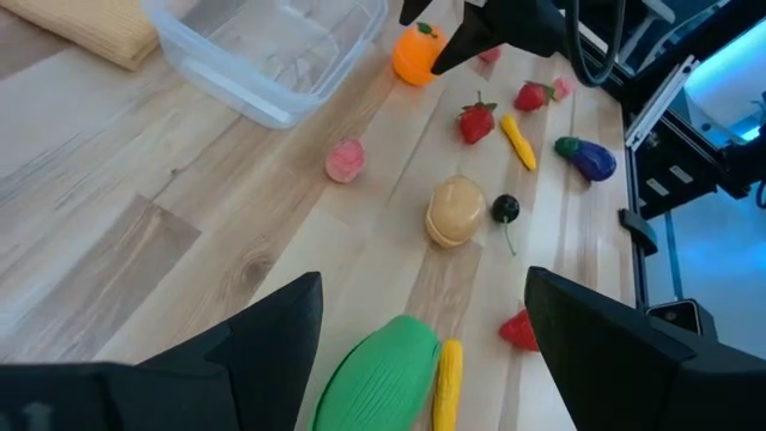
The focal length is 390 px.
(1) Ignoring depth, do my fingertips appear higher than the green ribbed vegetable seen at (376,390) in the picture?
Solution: yes
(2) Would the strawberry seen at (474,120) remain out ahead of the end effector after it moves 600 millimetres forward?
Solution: no
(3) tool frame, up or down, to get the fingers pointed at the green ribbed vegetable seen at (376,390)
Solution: down
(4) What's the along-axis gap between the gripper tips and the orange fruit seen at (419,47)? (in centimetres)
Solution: approximately 28.8 centimetres
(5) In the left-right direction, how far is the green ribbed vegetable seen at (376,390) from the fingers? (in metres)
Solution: 0.015 metres left
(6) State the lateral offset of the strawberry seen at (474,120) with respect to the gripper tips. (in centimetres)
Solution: 7.2 centimetres right
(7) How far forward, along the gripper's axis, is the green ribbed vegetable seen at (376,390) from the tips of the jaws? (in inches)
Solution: approximately 2.0 inches
